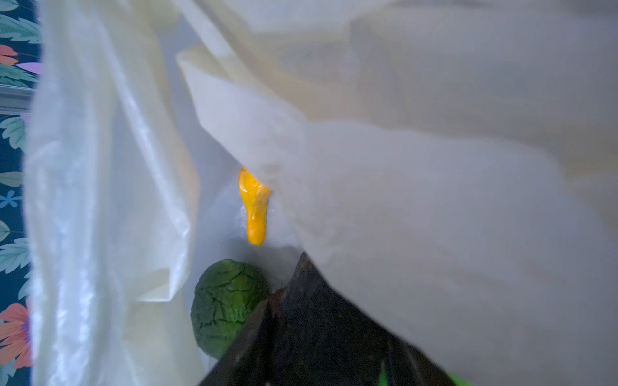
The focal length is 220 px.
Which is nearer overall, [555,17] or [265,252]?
[555,17]

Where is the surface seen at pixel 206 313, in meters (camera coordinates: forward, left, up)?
(0.153, 0.082, -0.084)

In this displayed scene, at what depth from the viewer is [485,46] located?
4.10 inches

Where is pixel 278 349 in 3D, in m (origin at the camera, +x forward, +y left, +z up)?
(0.067, 0.014, -0.047)

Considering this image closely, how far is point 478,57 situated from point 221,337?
8.49 inches

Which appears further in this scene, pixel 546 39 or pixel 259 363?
pixel 546 39

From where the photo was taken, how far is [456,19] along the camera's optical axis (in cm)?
10.7

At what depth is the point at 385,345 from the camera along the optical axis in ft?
0.227

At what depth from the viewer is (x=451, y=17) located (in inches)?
4.26

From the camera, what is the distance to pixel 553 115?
0.097 metres

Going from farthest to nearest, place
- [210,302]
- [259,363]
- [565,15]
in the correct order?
1. [210,302]
2. [565,15]
3. [259,363]

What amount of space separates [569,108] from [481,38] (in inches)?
1.90

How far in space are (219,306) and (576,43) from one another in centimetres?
23.3

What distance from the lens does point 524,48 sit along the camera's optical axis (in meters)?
0.098

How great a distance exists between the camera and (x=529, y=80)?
0.099 m

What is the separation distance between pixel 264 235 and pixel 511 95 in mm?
170

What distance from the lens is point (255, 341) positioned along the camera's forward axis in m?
0.065

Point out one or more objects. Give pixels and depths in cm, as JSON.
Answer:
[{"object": "dark green fruit", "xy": [228, 307], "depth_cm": 15.1}]
